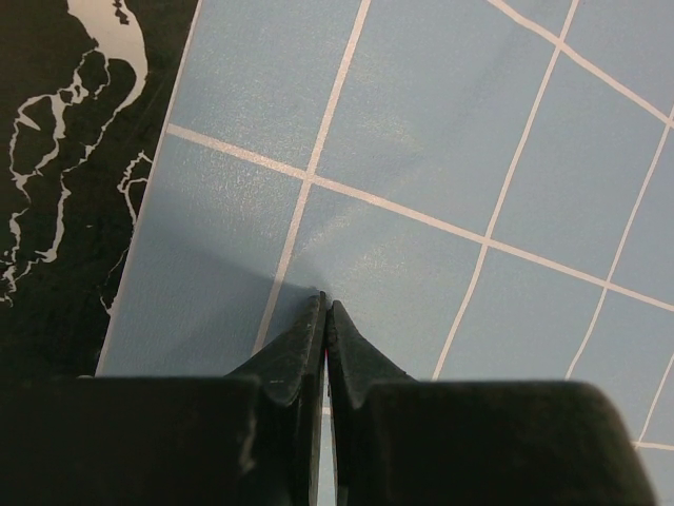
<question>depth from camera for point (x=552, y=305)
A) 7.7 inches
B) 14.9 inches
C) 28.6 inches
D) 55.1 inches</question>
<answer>A)</answer>
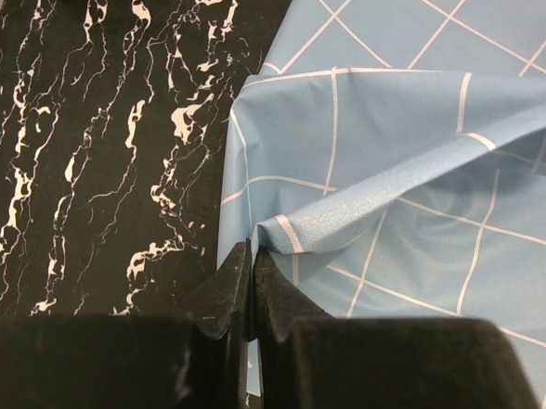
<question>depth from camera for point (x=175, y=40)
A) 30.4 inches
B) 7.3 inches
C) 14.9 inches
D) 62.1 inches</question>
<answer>C)</answer>
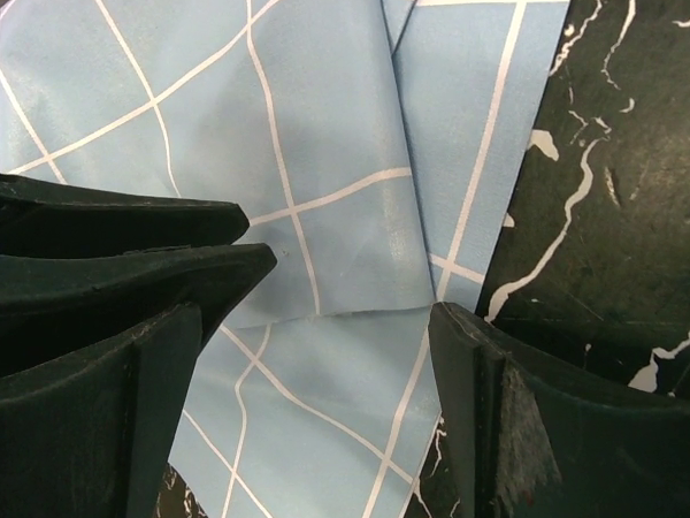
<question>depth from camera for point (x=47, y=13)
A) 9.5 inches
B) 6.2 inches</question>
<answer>A)</answer>
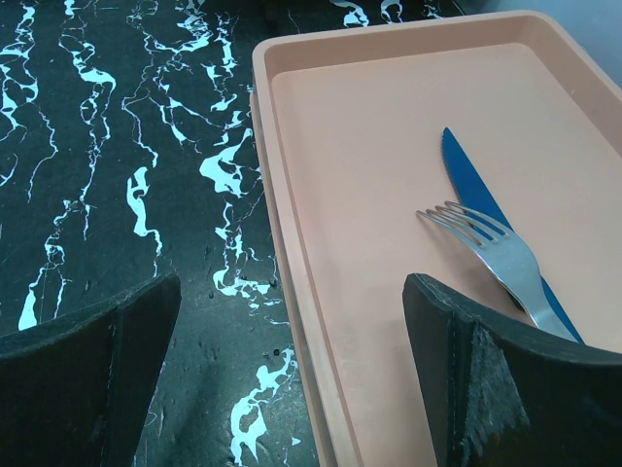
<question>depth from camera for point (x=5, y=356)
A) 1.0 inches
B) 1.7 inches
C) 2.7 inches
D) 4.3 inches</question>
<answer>C)</answer>
